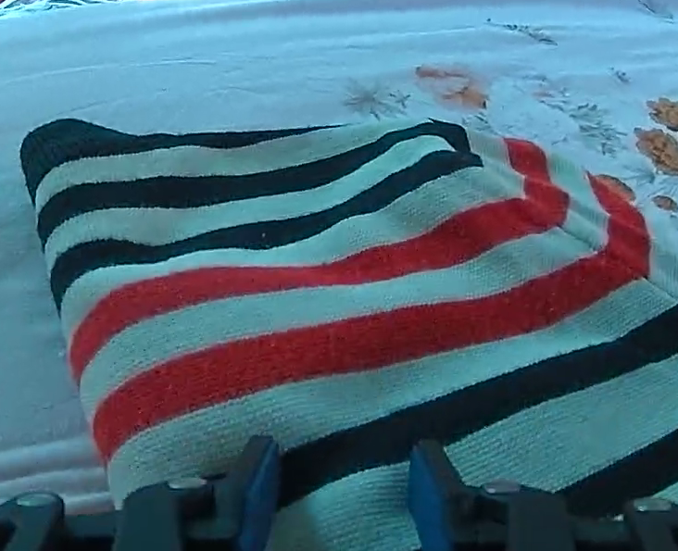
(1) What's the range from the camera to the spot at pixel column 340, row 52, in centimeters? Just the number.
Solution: 45.7
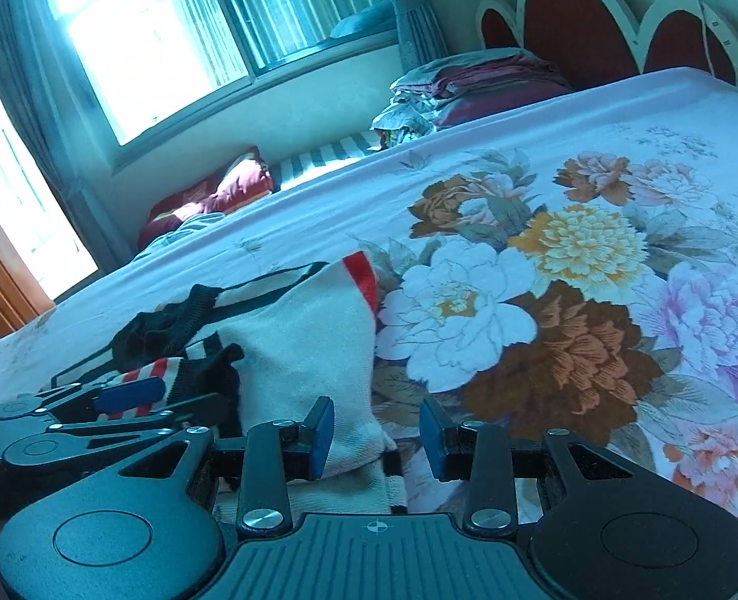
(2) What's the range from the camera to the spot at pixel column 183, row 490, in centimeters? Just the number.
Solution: 6.0
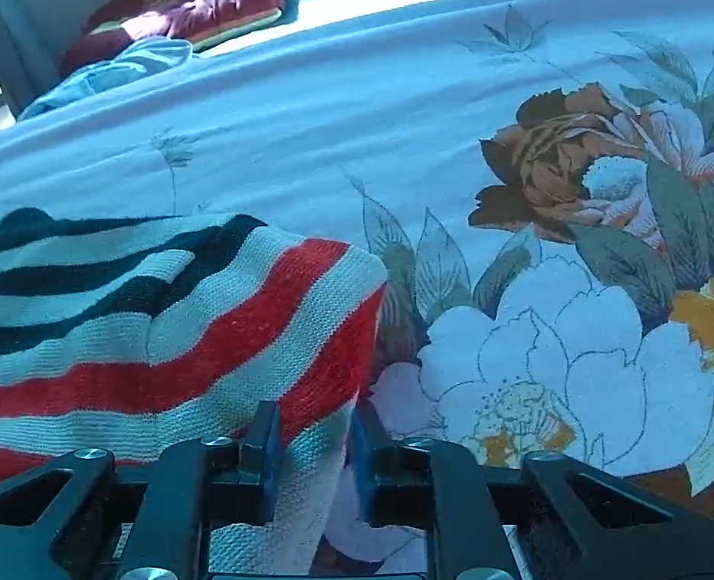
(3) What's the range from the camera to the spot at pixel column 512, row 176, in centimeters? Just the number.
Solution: 26.1
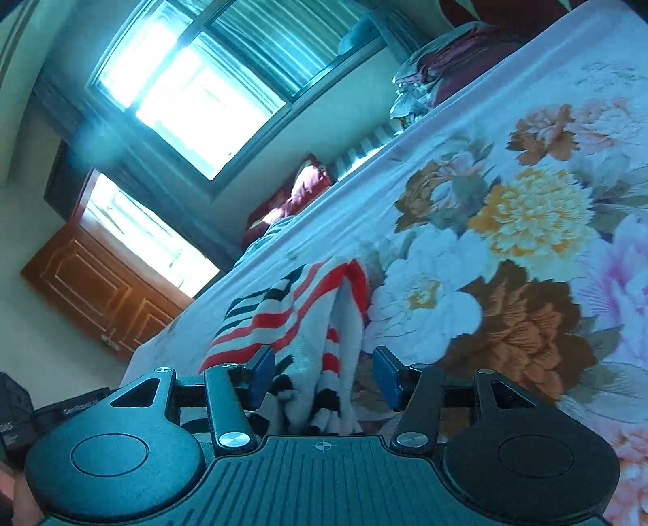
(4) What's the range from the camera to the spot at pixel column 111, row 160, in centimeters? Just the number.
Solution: 162.5
